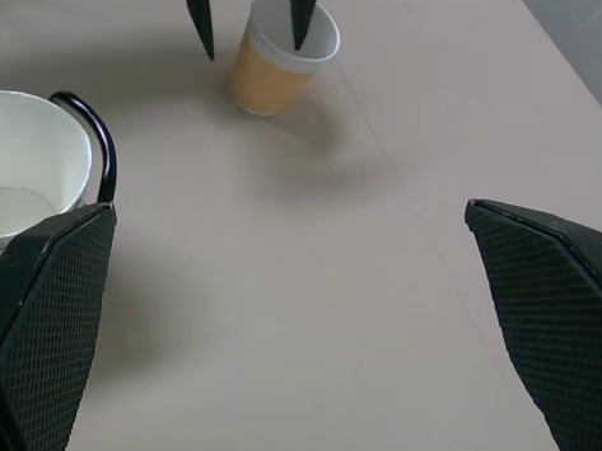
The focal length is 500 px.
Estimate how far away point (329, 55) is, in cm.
38.7
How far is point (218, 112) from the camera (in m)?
0.42
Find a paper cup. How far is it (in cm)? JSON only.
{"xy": [271, 73], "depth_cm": 39.5}
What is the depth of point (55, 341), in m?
0.07
